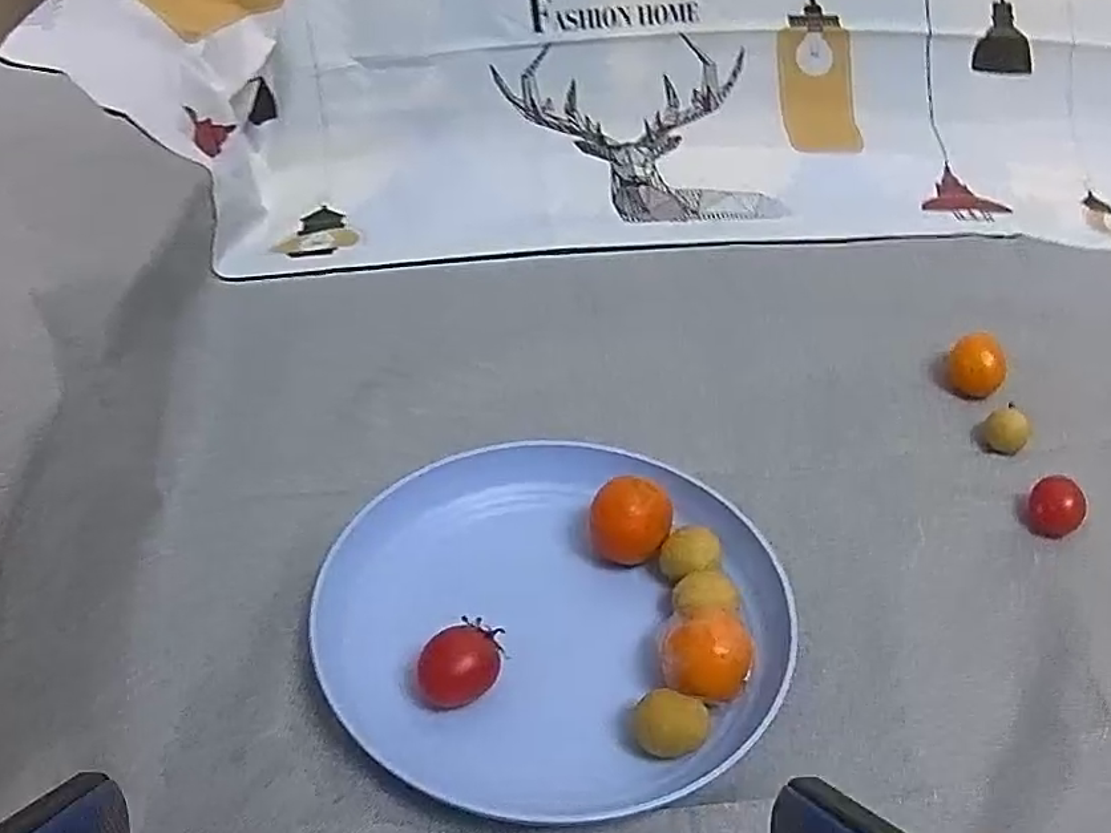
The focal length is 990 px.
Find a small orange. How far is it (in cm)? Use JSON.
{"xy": [710, 656], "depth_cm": 36.5}
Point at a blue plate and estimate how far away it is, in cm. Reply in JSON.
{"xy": [488, 530], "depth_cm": 44.4}
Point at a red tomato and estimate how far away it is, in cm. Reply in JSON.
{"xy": [459, 663], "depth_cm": 37.6}
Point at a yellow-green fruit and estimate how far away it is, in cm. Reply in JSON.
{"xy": [673, 723], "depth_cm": 35.7}
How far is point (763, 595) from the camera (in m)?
0.40
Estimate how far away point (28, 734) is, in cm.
33.2
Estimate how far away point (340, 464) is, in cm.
49.4
